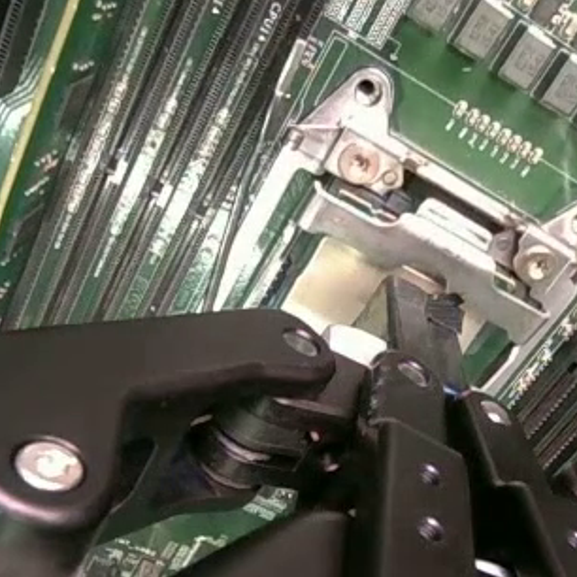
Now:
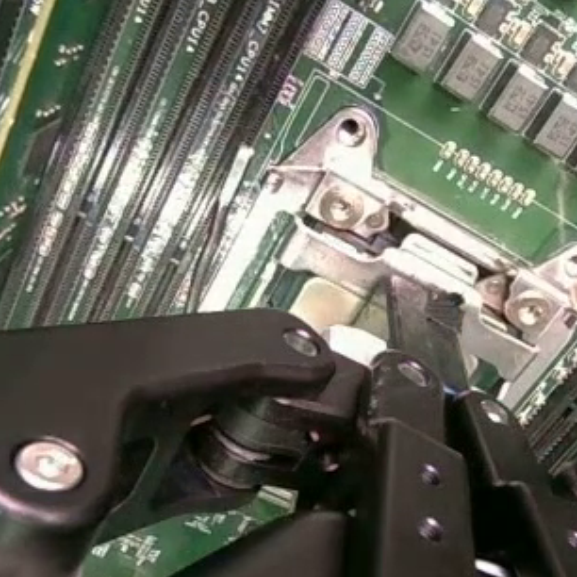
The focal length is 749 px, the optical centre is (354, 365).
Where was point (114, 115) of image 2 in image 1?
[142, 75]
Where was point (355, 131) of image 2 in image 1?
[371, 90]
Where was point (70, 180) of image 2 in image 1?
[99, 138]
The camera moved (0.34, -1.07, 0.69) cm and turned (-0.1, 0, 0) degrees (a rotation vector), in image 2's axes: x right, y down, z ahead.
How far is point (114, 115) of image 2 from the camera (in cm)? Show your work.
Match in image 1: (142, 75)
Lens distortion: small
With the camera's turn undone = (142, 75) rotated by (0.1, 0, 0) degrees = (142, 73)
Disparity in y = 73 - 115 = -42 px
Pixels from centre = 73 - 365 = -292 px
Depth = (focal length × move down - pixels from centre × move ahead) / disparity = (749 × (-1.07) - (-292) × 0.69) / (-42) = (-801.43 - (-201.48)) / (-42) = -599.95 / (-42) = 14.3 cm
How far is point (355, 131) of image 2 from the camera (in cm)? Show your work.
Match in image 1: (371, 90)
Lens distortion: small
With the camera's turn undone = (371, 90) rotated by (0.1, 0, 0) degrees = (371, 89)
Disparity in y = 89 - 131 = -42 px
Pixels from centre = 89 - 365 = -276 px
Depth = (focal length × move down - pixels from centre × move ahead) / disparity = (749 × (-1.07) - (-276) × 0.69) / (-42) = (-801.43 - (-190.44)) / (-42) = -610.99 / (-42) = 14.5 cm
